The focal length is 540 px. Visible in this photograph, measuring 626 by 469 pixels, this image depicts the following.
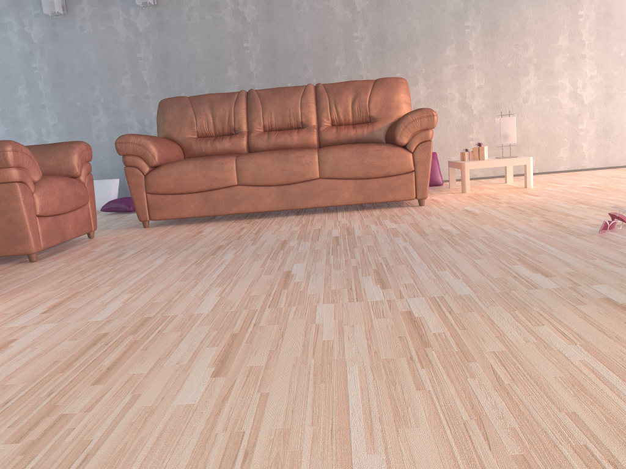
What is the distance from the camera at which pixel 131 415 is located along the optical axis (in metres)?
1.02

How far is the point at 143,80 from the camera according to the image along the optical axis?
5308mm

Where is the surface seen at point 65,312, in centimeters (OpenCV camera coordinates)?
(-82, 26, 179)

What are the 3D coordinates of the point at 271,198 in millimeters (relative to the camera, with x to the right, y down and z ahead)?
(-286, -244, 3700)

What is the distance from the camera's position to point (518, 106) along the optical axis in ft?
17.1

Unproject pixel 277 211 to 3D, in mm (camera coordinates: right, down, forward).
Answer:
(-266, -173, 4101)

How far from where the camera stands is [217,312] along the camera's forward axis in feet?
5.36

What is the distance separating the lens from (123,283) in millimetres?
2142

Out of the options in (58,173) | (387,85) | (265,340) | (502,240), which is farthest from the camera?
(387,85)

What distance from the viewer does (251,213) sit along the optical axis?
4130 millimetres

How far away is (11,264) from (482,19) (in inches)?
176

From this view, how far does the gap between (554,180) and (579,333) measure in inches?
148

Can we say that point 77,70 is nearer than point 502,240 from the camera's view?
No

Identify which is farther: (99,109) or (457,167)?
(99,109)

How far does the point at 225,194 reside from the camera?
371 centimetres

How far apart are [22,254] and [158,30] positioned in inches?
127

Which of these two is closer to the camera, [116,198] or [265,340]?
[265,340]

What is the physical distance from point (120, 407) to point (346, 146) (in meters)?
2.84

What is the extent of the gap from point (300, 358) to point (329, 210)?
2682 mm

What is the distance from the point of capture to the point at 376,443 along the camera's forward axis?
86cm

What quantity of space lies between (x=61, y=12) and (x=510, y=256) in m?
4.94

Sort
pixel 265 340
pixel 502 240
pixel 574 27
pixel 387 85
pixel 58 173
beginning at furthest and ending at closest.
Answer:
pixel 574 27 > pixel 387 85 > pixel 58 173 > pixel 502 240 > pixel 265 340

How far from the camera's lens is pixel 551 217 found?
111 inches
